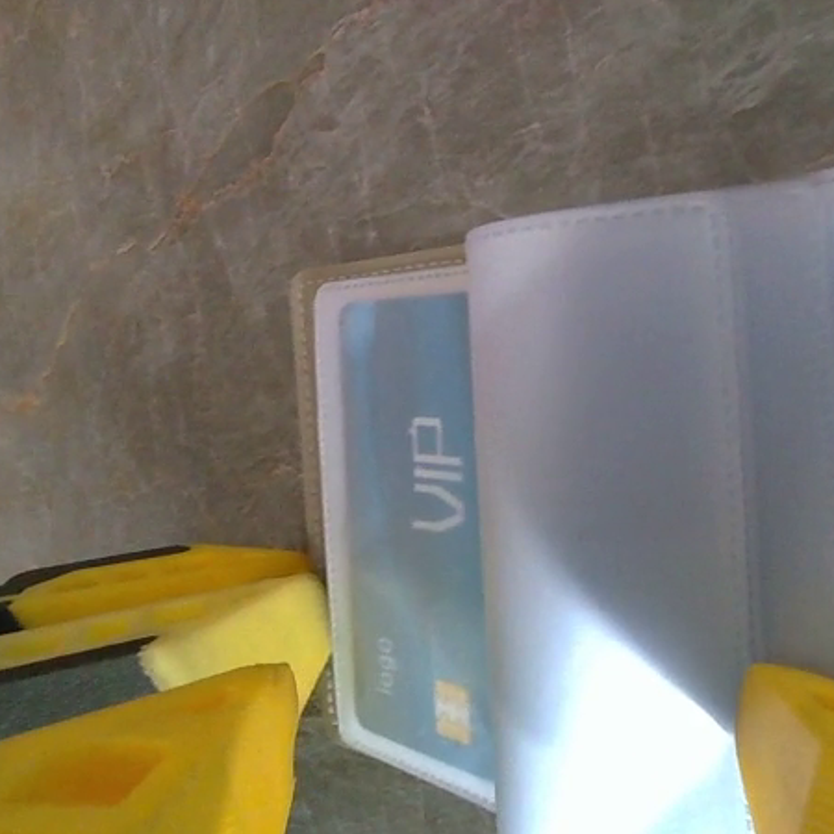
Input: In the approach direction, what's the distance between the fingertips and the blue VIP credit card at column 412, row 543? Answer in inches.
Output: 1.7in
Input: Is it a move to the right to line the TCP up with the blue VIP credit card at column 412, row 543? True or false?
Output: false
